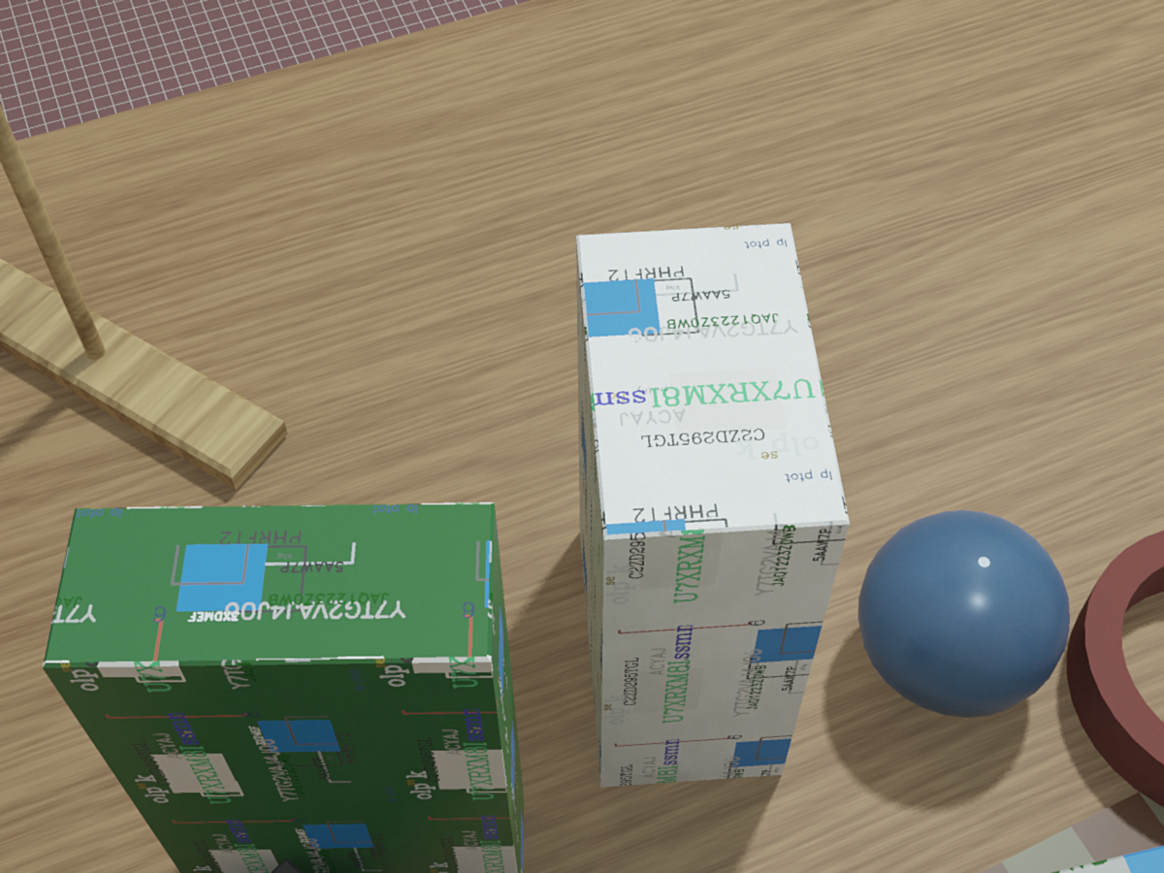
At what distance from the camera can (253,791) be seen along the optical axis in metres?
0.383

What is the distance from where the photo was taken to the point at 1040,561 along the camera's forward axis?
0.478 metres

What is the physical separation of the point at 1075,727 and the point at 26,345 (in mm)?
407

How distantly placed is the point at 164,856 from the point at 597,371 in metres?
0.223

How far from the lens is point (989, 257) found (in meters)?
0.627

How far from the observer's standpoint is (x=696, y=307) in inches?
16.03

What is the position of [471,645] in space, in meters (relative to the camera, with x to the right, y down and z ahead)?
(-0.023, 0.044, 0.326)

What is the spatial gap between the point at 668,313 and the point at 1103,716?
20.9 cm

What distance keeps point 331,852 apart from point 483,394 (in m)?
0.215

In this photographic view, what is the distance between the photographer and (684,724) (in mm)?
462

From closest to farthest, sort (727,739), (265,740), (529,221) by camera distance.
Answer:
(265,740), (727,739), (529,221)

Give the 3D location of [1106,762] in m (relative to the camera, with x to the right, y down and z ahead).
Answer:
(0.172, 0.107, 0.504)

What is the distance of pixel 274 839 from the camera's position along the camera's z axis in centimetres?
41.2

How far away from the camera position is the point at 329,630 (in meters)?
0.328

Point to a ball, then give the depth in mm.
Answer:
(963, 613), 465 mm

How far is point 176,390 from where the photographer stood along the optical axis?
576 millimetres

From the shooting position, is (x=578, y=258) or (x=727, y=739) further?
(x=727, y=739)

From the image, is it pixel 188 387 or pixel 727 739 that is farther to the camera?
pixel 188 387
